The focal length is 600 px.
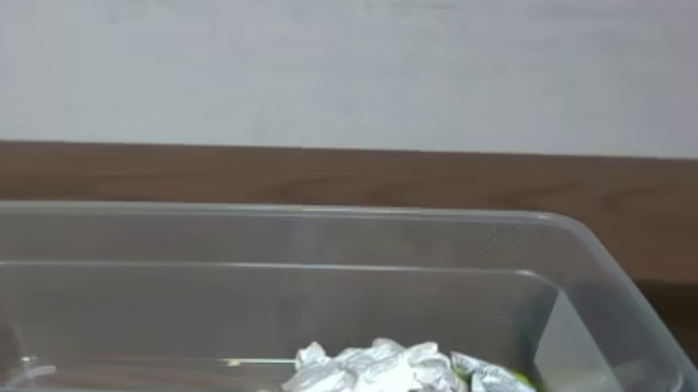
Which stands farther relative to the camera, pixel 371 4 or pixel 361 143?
pixel 361 143

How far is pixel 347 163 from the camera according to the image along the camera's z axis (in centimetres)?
59.6

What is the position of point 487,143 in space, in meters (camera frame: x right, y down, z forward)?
(0.140, -0.053, 0.630)

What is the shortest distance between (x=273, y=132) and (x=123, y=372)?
0.339 m

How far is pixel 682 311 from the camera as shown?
0.407 meters

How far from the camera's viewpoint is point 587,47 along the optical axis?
0.591 meters

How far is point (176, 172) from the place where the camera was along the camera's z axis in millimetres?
560

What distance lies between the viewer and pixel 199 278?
1.011 ft

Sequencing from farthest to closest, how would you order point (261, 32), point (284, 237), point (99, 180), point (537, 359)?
point (261, 32) → point (99, 180) → point (537, 359) → point (284, 237)

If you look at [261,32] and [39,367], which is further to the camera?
[261,32]

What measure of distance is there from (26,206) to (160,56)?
323mm

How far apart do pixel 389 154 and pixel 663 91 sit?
10.68 inches

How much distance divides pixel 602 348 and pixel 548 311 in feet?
0.163

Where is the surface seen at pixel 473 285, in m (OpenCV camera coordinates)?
(0.065, 0.048, 0.320)

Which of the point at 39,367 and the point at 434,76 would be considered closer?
the point at 39,367

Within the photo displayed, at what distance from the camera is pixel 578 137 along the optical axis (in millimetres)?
631

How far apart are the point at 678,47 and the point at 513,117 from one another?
0.159 m

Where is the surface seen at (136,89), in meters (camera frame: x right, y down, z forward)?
(-0.211, -0.105, 0.588)

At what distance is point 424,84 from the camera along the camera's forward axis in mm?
599

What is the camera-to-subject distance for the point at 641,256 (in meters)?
0.472

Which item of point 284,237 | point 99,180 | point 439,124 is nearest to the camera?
point 284,237

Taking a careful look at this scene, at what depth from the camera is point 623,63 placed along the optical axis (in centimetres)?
60.0

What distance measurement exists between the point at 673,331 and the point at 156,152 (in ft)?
1.532
